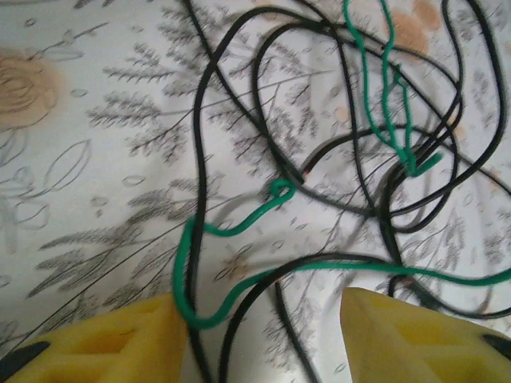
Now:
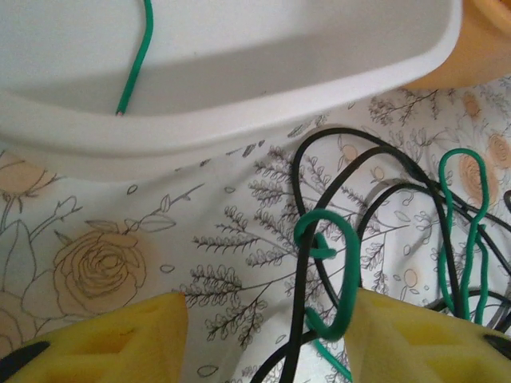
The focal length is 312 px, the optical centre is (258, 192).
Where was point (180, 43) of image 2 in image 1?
out of view
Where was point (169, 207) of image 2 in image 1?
[74, 40]
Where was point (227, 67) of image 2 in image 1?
out of view
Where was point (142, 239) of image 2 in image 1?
[48, 67]
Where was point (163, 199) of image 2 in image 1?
[66, 33]
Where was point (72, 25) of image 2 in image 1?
out of view
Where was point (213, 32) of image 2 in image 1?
out of view
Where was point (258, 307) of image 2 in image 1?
[180, 130]
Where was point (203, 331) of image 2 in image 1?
[123, 148]
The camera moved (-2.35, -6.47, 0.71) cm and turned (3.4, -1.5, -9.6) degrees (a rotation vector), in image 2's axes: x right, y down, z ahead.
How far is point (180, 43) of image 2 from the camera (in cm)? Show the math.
Match in image 1: out of view, so can't triangulate
Estimated depth ~ 12.6 cm
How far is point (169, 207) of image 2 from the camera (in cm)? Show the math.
Match in image 1: (74, 40)
Lens distortion: small
Corrected for the turn = (74, 40) rotated by (-3.4, 1.5, 9.6) degrees = (115, 38)
Parallax in y = 38 - 207 = -169 px
Pixels from centre = 38 - 192 = -154 px
Depth = (focal length * move down - pixels from centre * move ahead) / parallax = (312 * (-6.47) - (-154) * 0.71) / (-169) = (-2018.64 - (-109.34)) / (-169) = -1909.3 / (-169) = 11.3 cm
